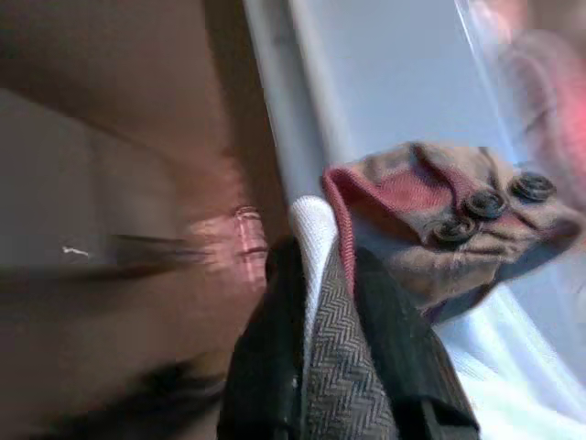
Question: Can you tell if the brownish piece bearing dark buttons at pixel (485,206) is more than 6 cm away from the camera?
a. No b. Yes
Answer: b.

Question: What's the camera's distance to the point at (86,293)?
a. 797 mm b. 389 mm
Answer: a.

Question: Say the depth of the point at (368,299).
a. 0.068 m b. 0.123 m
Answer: a.

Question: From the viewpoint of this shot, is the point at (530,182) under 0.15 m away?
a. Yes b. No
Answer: a.

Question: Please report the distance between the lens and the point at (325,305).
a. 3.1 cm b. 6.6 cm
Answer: b.

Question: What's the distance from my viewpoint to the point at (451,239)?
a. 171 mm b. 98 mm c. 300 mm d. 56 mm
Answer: b.

